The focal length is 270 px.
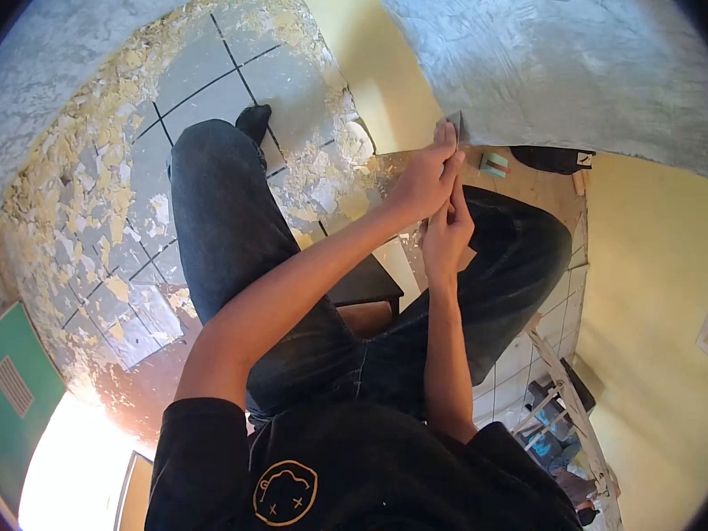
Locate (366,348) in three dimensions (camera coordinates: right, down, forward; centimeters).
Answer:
(2.1, 13.7, 43.7)

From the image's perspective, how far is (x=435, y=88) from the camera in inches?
12.40

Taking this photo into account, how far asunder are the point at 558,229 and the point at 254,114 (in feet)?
2.51

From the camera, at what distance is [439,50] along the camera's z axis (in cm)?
25.5

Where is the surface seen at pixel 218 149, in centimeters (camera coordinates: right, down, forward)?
(-12.6, -10.9, 21.6)

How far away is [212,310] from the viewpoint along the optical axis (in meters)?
0.28

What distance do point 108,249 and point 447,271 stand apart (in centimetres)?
103.7

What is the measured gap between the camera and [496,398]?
1328 millimetres

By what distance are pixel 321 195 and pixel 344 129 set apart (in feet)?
0.69

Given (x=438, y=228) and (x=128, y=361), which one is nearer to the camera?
(x=438, y=228)

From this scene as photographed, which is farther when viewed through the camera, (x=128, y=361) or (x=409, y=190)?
(x=128, y=361)

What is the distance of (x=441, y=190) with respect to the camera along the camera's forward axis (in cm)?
31.0

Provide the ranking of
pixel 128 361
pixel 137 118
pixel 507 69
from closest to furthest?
pixel 507 69
pixel 137 118
pixel 128 361

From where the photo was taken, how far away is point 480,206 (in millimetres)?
513

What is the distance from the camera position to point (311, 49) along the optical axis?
59.6cm

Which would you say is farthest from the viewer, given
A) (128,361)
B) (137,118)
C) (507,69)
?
(128,361)

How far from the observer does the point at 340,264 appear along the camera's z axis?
0.30 m

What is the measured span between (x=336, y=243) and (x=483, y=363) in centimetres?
33.1

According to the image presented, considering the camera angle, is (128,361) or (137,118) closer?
(137,118)

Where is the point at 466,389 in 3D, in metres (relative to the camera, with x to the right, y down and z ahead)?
(0.171, 0.187, 0.356)

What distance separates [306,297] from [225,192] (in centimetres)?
13.6

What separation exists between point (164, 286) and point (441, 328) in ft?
2.90

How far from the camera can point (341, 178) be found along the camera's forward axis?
2.525ft
